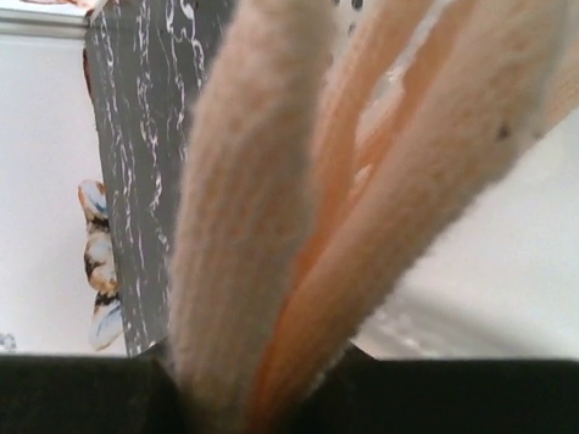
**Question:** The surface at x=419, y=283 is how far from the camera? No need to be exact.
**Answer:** around 0.27 m

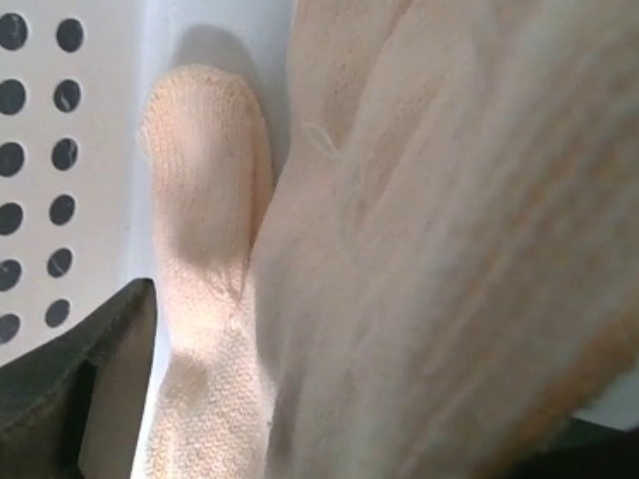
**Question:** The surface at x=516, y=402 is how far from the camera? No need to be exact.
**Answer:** around 0.08 m

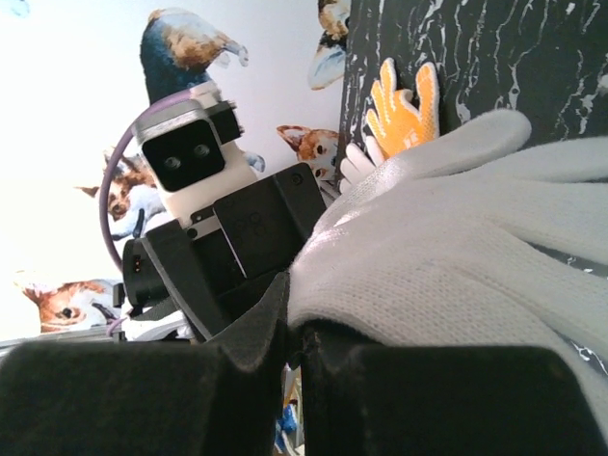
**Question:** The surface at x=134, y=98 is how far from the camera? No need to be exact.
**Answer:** around 0.62 m

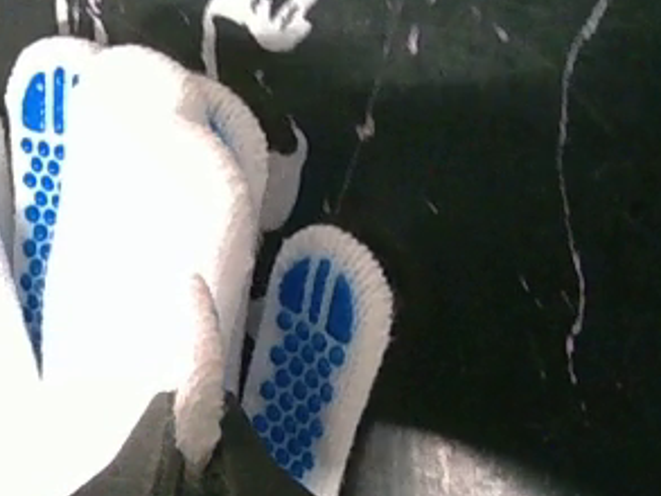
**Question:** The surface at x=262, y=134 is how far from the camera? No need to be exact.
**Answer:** around 0.15 m

